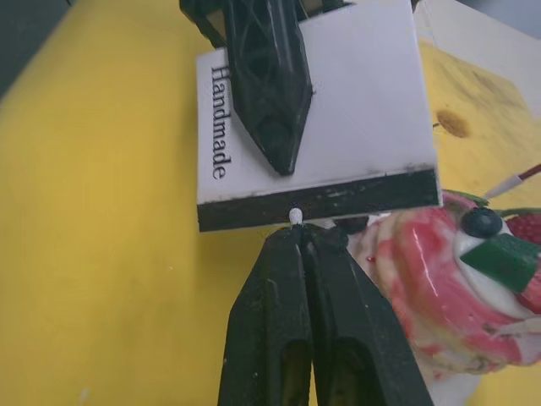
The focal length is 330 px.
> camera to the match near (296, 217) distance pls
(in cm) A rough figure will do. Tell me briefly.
11cm or so.
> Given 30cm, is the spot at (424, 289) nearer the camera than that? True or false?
True.
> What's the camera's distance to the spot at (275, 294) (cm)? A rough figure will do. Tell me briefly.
Approximately 7cm.
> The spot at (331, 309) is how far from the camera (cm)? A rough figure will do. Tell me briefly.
6cm or so.
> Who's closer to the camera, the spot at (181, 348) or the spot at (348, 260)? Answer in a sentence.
The spot at (348, 260) is nearer the lens.
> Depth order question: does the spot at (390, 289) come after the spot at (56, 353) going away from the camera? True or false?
True.
